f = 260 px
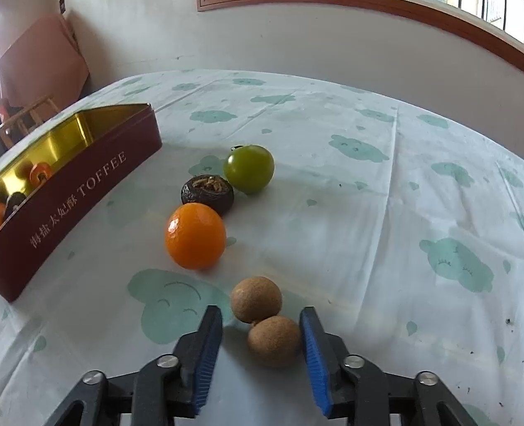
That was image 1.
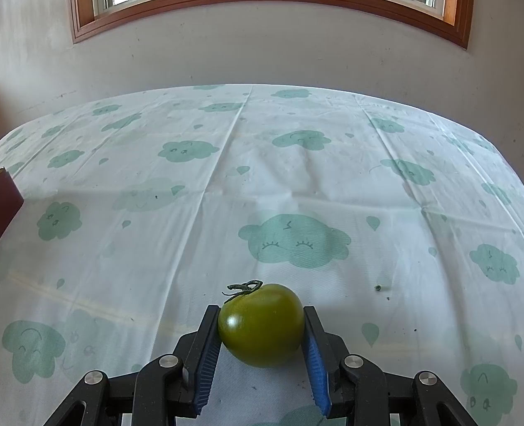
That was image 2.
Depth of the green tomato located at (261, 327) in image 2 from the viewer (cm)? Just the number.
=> 8.9
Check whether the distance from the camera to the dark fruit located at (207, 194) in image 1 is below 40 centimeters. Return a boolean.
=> True
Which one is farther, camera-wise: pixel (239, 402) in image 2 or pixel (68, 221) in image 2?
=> pixel (68, 221) in image 2
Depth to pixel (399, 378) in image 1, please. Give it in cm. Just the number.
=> 6.5
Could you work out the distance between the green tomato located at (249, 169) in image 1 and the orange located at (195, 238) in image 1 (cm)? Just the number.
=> 6.9
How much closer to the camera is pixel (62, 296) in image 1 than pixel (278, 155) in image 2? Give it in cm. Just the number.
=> 10.8
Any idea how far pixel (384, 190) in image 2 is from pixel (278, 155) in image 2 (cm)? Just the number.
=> 10.0
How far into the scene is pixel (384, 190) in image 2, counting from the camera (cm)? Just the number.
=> 20.1
